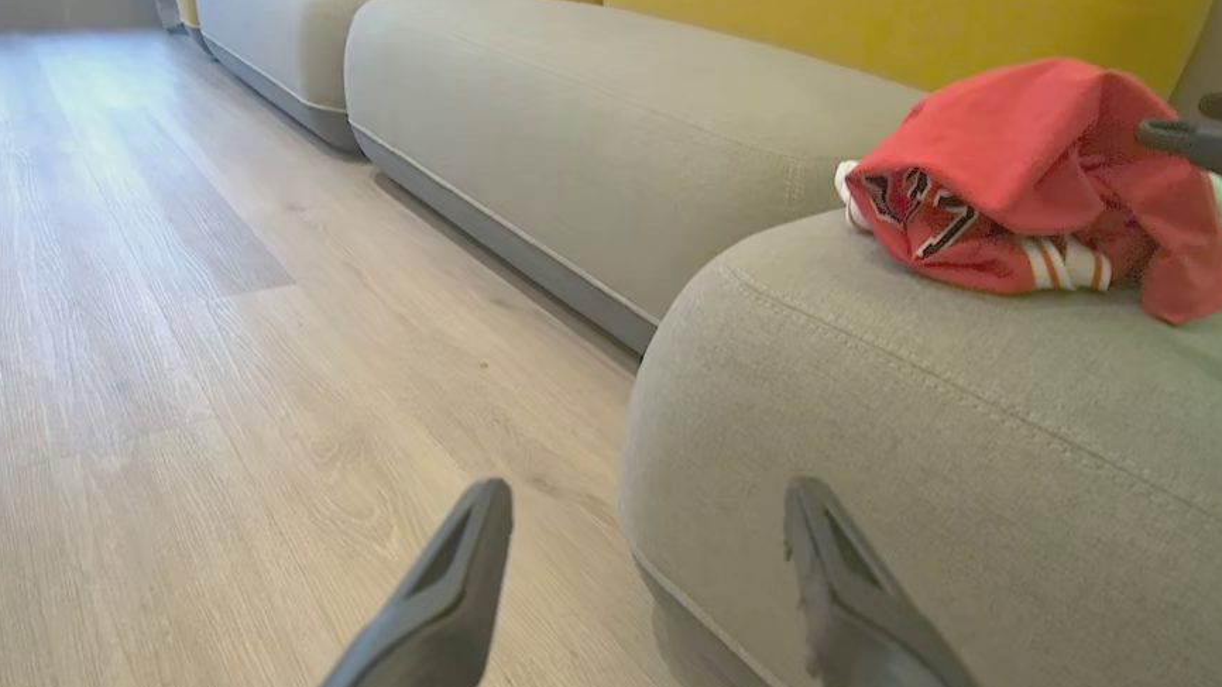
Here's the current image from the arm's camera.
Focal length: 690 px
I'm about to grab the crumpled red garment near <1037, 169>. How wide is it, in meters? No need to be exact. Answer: 0.11
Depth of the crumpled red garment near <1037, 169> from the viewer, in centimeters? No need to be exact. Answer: 31
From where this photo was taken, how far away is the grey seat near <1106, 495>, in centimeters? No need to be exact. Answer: 27
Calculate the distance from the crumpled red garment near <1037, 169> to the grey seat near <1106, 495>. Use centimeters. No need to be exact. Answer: 15
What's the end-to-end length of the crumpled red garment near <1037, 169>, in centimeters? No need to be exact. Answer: 16
